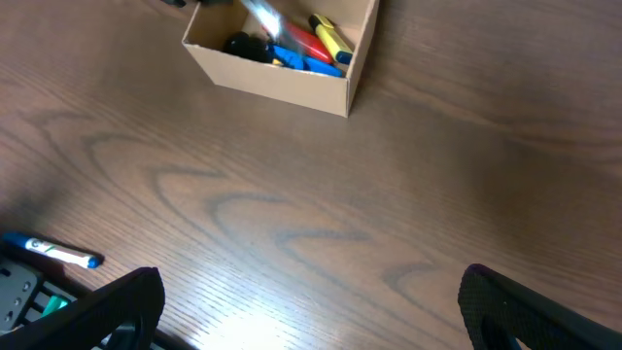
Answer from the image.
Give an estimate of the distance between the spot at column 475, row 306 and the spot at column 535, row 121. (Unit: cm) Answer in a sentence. The distance of the spot at column 475, row 306 from the spot at column 535, row 121 is about 39.6 centimetres.
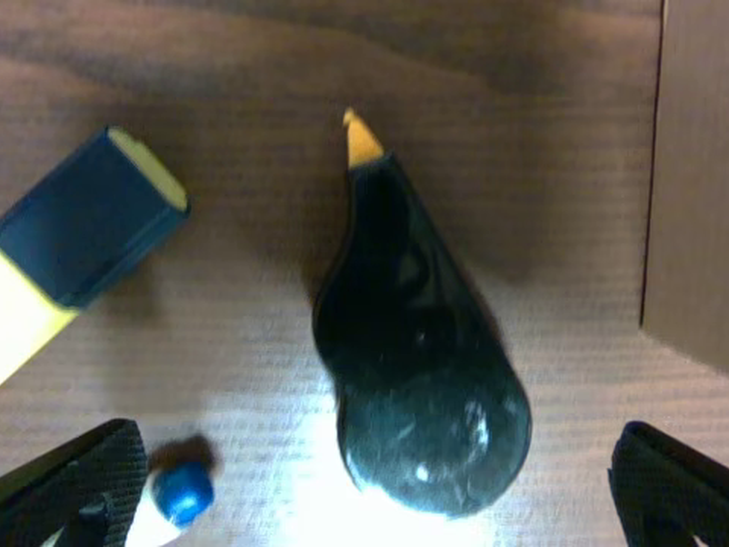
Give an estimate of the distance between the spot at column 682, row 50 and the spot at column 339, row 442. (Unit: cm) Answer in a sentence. The distance of the spot at column 682, row 50 from the spot at column 339, row 442 is about 12.1 centimetres.
